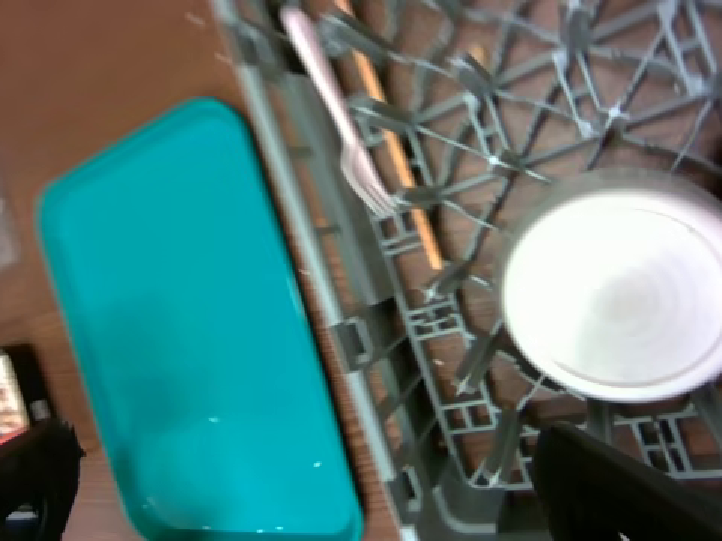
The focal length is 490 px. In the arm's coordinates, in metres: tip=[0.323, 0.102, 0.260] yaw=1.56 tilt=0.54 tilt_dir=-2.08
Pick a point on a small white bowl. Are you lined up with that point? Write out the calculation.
Small white bowl: pixel (629, 265)
Going straight down, the gripper lands at: (492, 257)
Error right in the picture: about 0.068 m
Error up in the picture: about 0.015 m
Picture right, in the arm's axes = (cos(yaw), sin(yaw)) = (cos(1.56), sin(1.56)) = (0.011, 1.000)
Picture up, in the arm's axes = (-sin(yaw), cos(yaw)) = (-1.000, 0.011)
Move = error right * picture right + error up * picture up = 0.068 * (0.011, 1.000) + 0.015 * (-1.000, 0.011) = (-0.014, 0.068) m
New position = tip + move = (0.323, 0.102) + (-0.014, 0.068) = (0.309, 0.170) m
Length of the move = sqrt((-0.014)^2 + 0.068^2) = 0.069 m
Lined up (within 0.02 m)? 0.069 >= 0.02, so no
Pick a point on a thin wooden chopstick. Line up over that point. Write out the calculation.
Thin wooden chopstick: pixel (367, 74)
Going straight down, the gripper lands at: (492, 257)
Error right in the picture: about -0.082 m
Error up in the picture: about 0.119 m
Picture right, in the arm's axes = (cos(yaw), sin(yaw)) = (cos(1.56), sin(1.56)) = (0.011, 1.000)
Picture up, in the arm's axes = (-sin(yaw), cos(yaw)) = (-1.000, 0.011)
Move = error right * picture right + error up * picture up = -0.082 * (0.011, 1.000) + 0.119 * (-1.000, 0.011) = (-0.120, -0.081) m
New position = tip + move = (0.323, 0.102) + (-0.120, -0.081) = (0.203, 0.021) m
Length of the move = sqrt((-0.120)^2 + (-0.081)^2) = 0.145 m
Lined up to begin with (within 0.02 m)? 0.145 >= 0.02, so no
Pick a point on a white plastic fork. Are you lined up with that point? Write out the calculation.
White plastic fork: pixel (358, 167)
Going straight down, the gripper lands at: (492, 257)
Error right in the picture: about -0.089 m
Error up in the picture: about 0.059 m
Picture right, in the arm's axes = (cos(yaw), sin(yaw)) = (cos(1.56), sin(1.56)) = (0.011, 1.000)
Picture up, in the arm's axes = (-sin(yaw), cos(yaw)) = (-1.000, 0.011)
Move = error right * picture right + error up * picture up = -0.089 * (0.011, 1.000) + 0.059 * (-1.000, 0.011) = (-0.060, -0.088) m
New position = tip + move = (0.323, 0.102) + (-0.060, -0.088) = (0.263, 0.014) m
Length of the move = sqrt((-0.060)^2 + (-0.088)^2) = 0.107 m
Lined up (within 0.02 m)? 0.107 >= 0.02, so no
